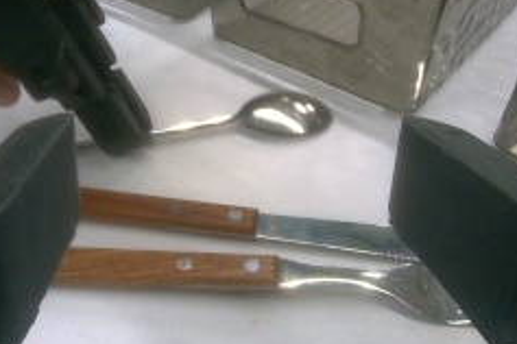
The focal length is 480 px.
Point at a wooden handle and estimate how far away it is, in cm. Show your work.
Pixel: (94, 268)
Edge pixels: (166, 285), (167, 250)
Span in the image = √((167 − 166)² + (285 − 250)²) = 35 px
Actual span ≈ 1.4 cm
Distance from the camera = focal length × actual span ÷ span in the image = 480 × 1.4 ÷ 35 = 19.2 cm
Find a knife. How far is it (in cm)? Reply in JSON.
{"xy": [105, 205], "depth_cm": 22.1}
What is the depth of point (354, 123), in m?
0.259
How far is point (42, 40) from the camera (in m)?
0.187
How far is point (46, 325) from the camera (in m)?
0.191
